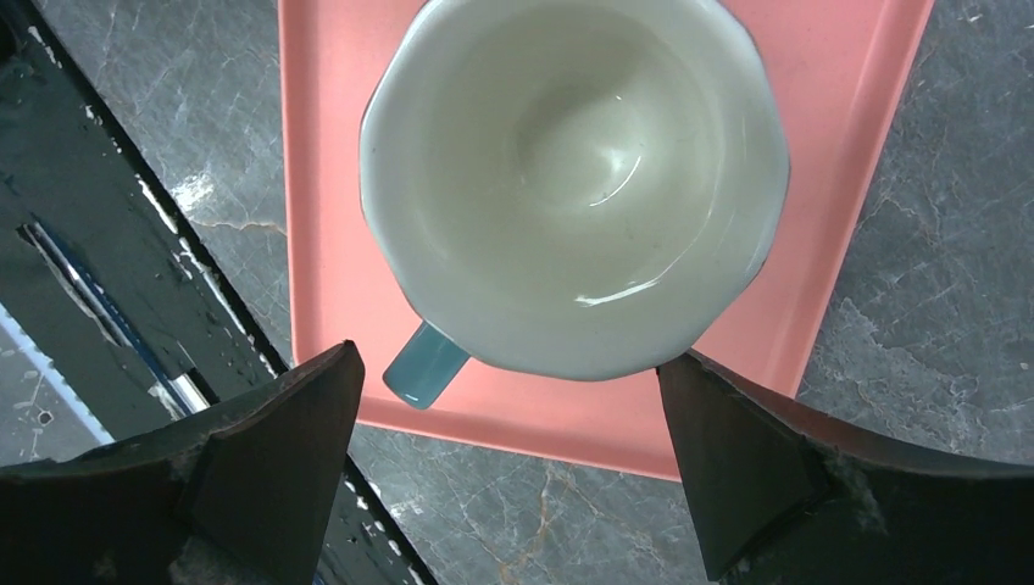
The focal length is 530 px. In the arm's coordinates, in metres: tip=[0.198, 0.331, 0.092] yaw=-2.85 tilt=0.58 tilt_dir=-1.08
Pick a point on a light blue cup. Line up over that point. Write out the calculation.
Light blue cup: at (568, 283)
Spot straight below the gripper: (536, 272)
Gap right in the image ≈ 0.017 m
Gap up in the image ≈ 0.030 m, ignoring height (the point only appears below the landing spot because of the viewpoint)
Image right, in the arm's axes = (cos(yaw), sin(yaw)) = (cos(-2.85), sin(-2.85)) = (-0.958, -0.287)
Image up, in the arm's axes = (-sin(yaw), cos(yaw)) = (0.287, -0.958)
Move = gap right × image right + gap up × image up = 0.017 × (-0.958, -0.287) + 0.030 × (0.287, -0.958) = (-0.008, -0.034) m
Target = tip + move = (0.198, 0.331) + (-0.008, -0.034) = (0.190, 0.297) m
Distance to move = √((-0.008)² + (-0.034)²) = 0.035 m
Lined up before the move (within 0.02 m)? 0.035 ≥ 0.02, so no
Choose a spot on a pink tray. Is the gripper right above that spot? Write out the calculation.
Pink tray: at (838, 54)
Spot straight below the gripper: (536, 272)
Gap right in the image ≈ 0.106 m
Gap up in the image ≈ 0.084 m
Image right, in the arm's axes = (cos(yaw), sin(yaw)) = (cos(-2.85), sin(-2.85)) = (-0.958, -0.287)
Image up, in the arm's axes = (-sin(yaw), cos(yaw)) = (0.287, -0.958)
Move = gap right × image right + gap up × image up = 0.106 × (-0.958, -0.287) + 0.084 × (0.287, -0.958) = (-0.077, -0.111) m
Target = tip + move = (0.198, 0.331) + (-0.077, -0.111) = (0.121, 0.220) m
Distance to move = √((-0.077)² + (-0.111)²) = 0.135 m
Lined up (within 0.02 m)? 0.135 ≥ 0.02, so no
